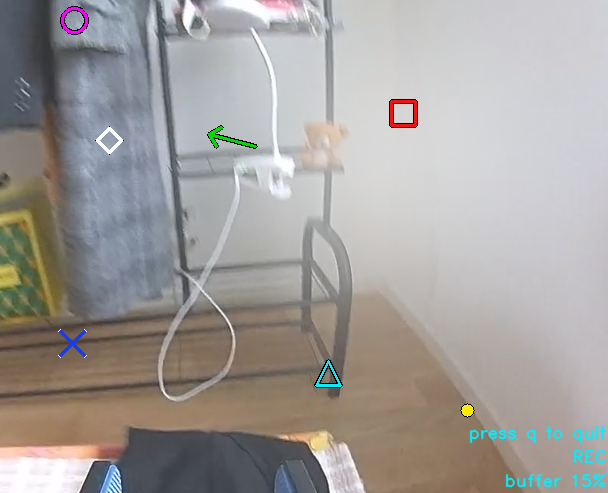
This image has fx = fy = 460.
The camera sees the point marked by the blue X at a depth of 116 cm.
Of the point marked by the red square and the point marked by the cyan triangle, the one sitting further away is the point marked by the red square.
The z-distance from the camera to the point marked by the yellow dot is 108 cm.
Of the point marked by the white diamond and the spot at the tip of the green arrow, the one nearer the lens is the point marked by the white diamond.
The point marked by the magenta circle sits 57 cm from the camera.
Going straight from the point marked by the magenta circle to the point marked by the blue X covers 92 cm.
